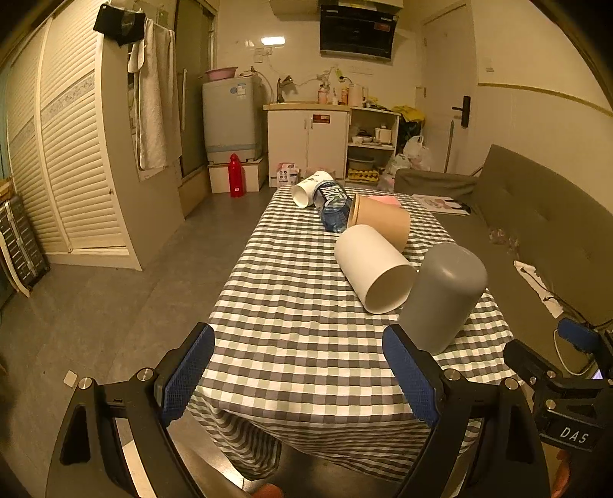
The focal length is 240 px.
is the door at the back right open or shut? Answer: it's shut
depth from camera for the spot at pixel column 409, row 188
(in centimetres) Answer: 119.7 cm.
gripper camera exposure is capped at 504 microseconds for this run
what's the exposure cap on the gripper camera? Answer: 504 microseconds
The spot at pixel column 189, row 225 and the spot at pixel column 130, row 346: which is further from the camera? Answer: The spot at pixel column 189, row 225.
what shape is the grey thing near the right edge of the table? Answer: a cylinder with a rounded end
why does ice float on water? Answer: ice is less dense than liquid water because water expands when it freezes.
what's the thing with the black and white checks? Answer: it's a tablecloth draped over the table.
